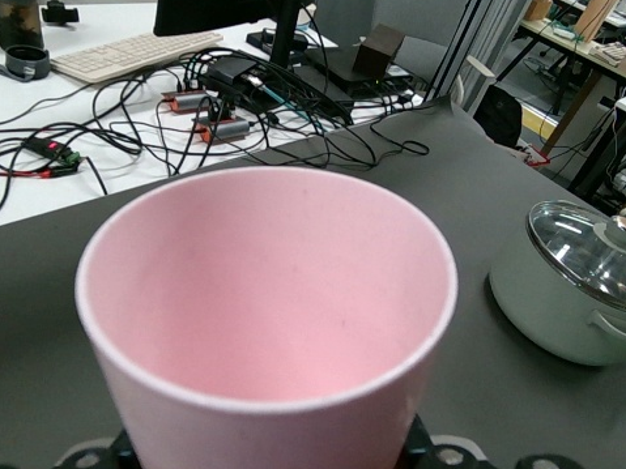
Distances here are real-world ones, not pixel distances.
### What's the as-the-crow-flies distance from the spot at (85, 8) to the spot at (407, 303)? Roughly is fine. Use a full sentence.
The spot at (85, 8) and the spot at (407, 303) sit about 137 cm from each other.

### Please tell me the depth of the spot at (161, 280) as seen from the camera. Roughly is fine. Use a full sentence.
By my estimate, the spot at (161, 280) is 12 cm from the camera.

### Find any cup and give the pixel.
(271, 336)

